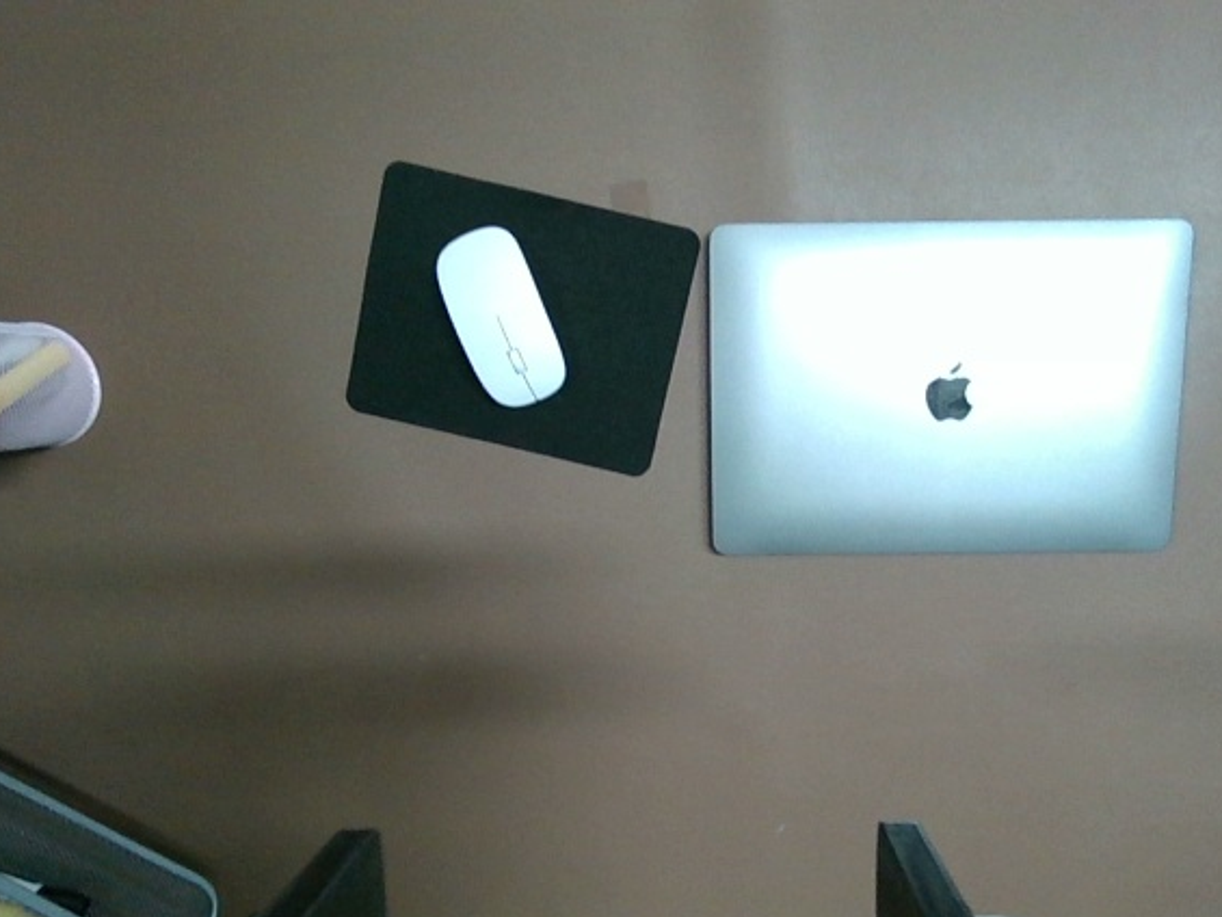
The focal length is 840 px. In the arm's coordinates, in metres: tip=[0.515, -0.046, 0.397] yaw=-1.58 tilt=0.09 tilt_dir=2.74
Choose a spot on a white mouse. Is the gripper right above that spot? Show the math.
White mouse: pixel (487, 282)
Where the gripper would land: (693, 517)
Error right in the image ≈ -0.123 m
Error up in the image ≈ 0.153 m
Image right, in the arm's axes = (cos(yaw), sin(yaw)) = (cos(-1.58), sin(-1.58)) = (-0.009, -1.000)
Image up, in the arm's axes = (-sin(yaw), cos(yaw)) = (1.000, -0.009)
Move = error right * image right + error up * image up = -0.123 * (-0.009, -1.000) + 0.153 * (1.000, -0.009) = (0.154, 0.122) m
Goal = tip + move = (0.515, -0.046) + (0.154, 0.122) = (0.669, 0.076) m
Length of the move = sqrt(0.154^2 + 0.122^2) = 0.196 m
Lined up (within 0.02 m)? 0.196 >= 0.02, so no
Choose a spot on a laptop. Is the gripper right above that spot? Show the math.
Laptop: pixel (933, 388)
Where the gripper would land: (693, 517)
Error right in the image ≈ 0.156 m
Error up in the image ≈ 0.081 m
Image right, in the arm's axes = (cos(yaw), sin(yaw)) = (cos(-1.58), sin(-1.58)) = (-0.009, -1.000)
Image up, in the arm's axes = (-sin(yaw), cos(yaw)) = (1.000, -0.009)
Move = error right * image right + error up * image up = 0.156 * (-0.009, -1.000) + 0.081 * (1.000, -0.009) = (0.080, -0.157) m
Goal = tip + move = (0.515, -0.046) + (0.080, -0.157) = (0.595, -0.203) m
Length of the move = sqrt(0.080^2 + (-0.157)^2) = 0.176 m
Lined up (within 0.02 m)? 0.176 >= 0.02, so no
